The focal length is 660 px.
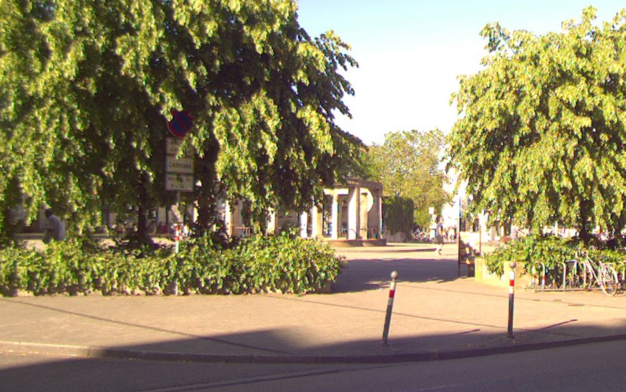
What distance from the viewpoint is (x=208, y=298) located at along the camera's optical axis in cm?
1278

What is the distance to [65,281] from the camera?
14000 millimetres

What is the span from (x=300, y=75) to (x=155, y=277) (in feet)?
16.3

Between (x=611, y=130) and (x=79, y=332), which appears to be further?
(x=611, y=130)

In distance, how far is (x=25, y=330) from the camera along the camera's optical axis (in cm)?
940

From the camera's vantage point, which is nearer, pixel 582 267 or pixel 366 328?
pixel 366 328

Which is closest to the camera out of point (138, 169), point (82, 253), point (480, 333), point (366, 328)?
point (480, 333)

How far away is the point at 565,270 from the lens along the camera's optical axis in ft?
50.4

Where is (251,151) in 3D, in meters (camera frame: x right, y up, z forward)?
(-1.17, 0.84, 13.58)

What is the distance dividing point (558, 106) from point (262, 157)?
7.04 meters

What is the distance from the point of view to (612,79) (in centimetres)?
1573

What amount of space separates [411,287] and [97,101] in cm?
732

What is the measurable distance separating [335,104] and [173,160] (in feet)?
12.3

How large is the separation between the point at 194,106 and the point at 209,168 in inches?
60.1

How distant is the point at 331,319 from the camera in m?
10.4

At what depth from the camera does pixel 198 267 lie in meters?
14.0

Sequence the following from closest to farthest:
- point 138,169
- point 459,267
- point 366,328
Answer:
1. point 366,328
2. point 138,169
3. point 459,267

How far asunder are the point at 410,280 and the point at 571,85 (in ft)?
19.2

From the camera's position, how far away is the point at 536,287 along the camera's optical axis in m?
14.6

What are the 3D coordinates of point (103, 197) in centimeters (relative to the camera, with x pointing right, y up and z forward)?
(-419, -4, 1439)

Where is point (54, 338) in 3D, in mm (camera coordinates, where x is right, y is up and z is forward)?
(-3247, -1755, 9027)

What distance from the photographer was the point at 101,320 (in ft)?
34.0
